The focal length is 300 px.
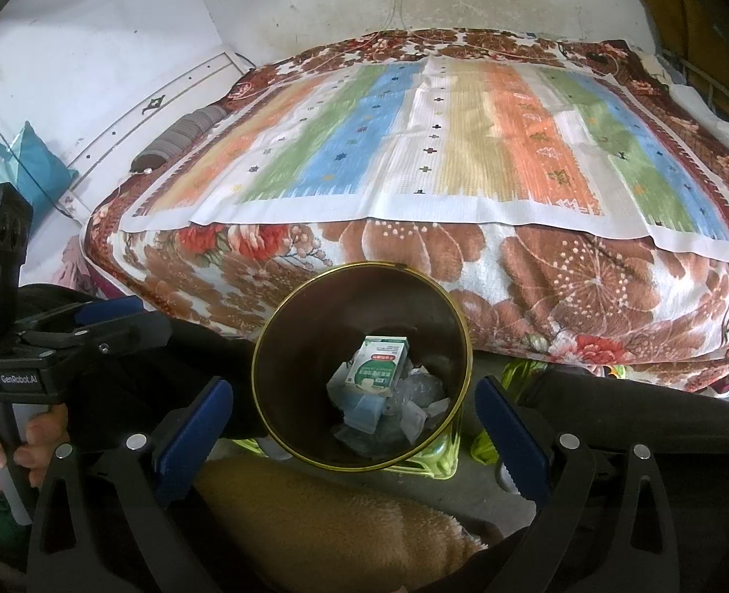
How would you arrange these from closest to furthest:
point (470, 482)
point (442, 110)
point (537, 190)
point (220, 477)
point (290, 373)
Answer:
point (220, 477) → point (537, 190) → point (290, 373) → point (442, 110) → point (470, 482)

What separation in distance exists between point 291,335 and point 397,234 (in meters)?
0.199

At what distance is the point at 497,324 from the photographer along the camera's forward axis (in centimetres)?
37.0

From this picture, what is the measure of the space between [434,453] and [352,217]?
44.0 cm

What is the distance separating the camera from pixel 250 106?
913 millimetres

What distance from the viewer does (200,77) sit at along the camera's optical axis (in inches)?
41.30

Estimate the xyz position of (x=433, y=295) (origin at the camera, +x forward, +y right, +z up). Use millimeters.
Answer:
(358, 82, 1)

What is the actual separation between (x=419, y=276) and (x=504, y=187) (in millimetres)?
159

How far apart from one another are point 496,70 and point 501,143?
21.52 inches

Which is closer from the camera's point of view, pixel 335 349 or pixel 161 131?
pixel 335 349

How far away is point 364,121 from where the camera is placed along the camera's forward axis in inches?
21.57

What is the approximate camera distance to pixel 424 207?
341mm

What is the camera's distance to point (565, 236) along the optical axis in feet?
0.912

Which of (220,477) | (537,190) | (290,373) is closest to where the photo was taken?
(220,477)

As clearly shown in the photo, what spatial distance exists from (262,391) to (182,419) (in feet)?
0.922

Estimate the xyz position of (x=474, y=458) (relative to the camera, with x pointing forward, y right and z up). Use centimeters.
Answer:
(64.0, 27.7, -40.1)

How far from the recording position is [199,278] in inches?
22.00

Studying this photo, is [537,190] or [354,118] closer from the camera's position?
[537,190]

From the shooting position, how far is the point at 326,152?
19.23 inches

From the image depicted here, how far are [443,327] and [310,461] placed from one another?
231 mm

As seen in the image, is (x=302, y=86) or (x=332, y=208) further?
(x=302, y=86)

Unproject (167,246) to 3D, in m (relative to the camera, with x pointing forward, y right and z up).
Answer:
(0.506, -0.392, 0.101)

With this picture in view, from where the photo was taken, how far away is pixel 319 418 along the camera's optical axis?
44.0cm
